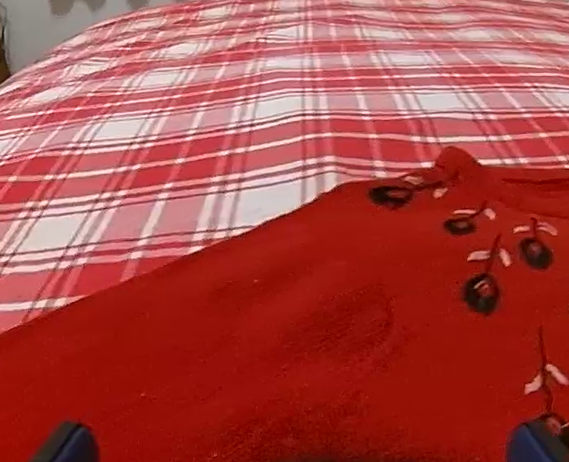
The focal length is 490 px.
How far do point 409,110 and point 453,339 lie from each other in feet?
0.91

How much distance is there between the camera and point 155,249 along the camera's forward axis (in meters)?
0.30

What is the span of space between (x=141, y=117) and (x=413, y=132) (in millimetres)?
266

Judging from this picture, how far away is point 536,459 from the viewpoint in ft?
0.28

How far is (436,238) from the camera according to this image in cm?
26.4

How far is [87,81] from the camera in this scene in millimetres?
617

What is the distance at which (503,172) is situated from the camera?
330 millimetres

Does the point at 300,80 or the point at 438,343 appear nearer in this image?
the point at 438,343

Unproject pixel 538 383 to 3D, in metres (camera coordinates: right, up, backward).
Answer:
(0.107, -0.062, -0.180)

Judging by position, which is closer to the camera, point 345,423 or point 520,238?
point 345,423

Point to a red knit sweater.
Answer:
[474, 346]

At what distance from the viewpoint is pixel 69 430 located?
96 mm

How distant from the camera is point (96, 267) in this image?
28.7cm

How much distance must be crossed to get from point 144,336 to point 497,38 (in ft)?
2.27

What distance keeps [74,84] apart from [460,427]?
24.97 inches

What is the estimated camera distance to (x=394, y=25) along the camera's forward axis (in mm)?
739

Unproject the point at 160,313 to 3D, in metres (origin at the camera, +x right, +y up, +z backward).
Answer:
(-0.063, -0.041, -0.240)

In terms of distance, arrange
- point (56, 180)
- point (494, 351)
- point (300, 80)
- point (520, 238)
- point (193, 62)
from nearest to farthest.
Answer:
1. point (494, 351)
2. point (520, 238)
3. point (56, 180)
4. point (300, 80)
5. point (193, 62)
